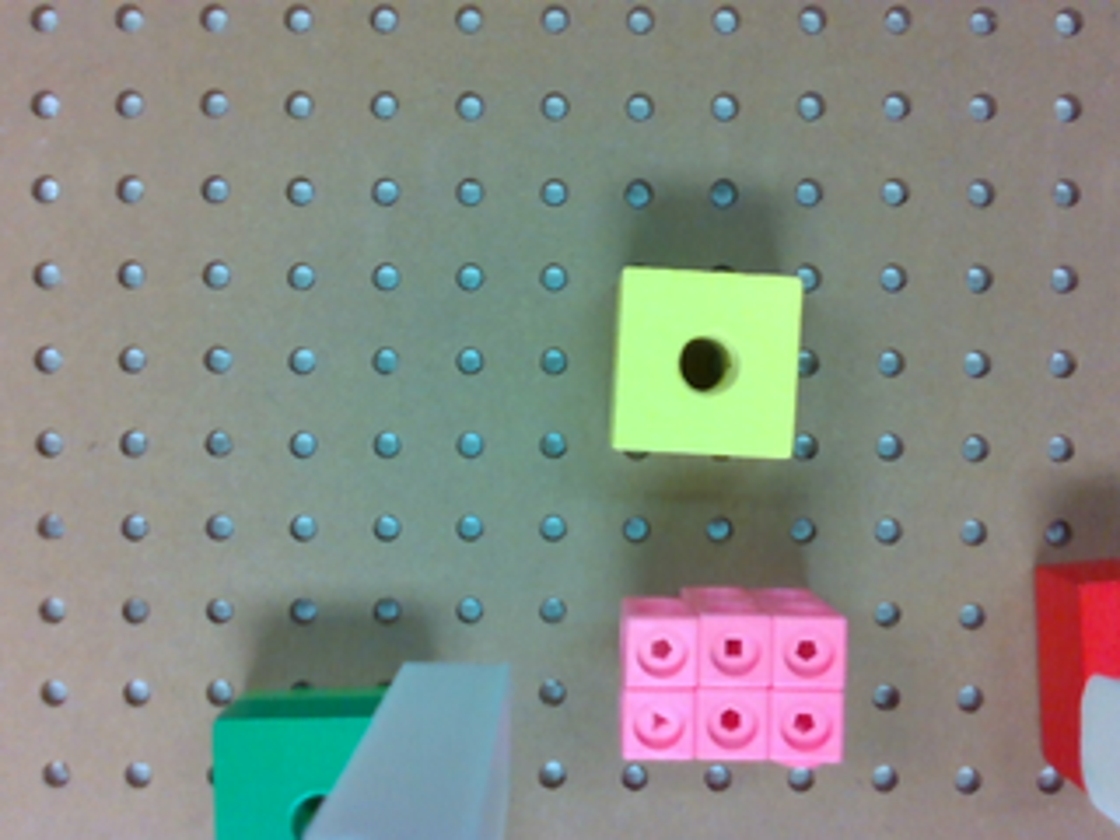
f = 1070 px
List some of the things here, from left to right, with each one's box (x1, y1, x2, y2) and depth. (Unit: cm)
- green block: [214, 686, 385, 840], 30.1 cm
- yellow-green block: [612, 266, 802, 458], 32.3 cm
- pink block: [620, 690, 696, 760], 28.9 cm
- pink block: [620, 598, 696, 690], 28.6 cm
- pink block: [682, 588, 774, 686], 29.1 cm
- pink block: [696, 690, 770, 760], 29.3 cm
- pink block: [756, 592, 847, 690], 28.8 cm
- pink block: [770, 690, 844, 766], 29.4 cm
- red block: [1036, 560, 1120, 788], 30.1 cm

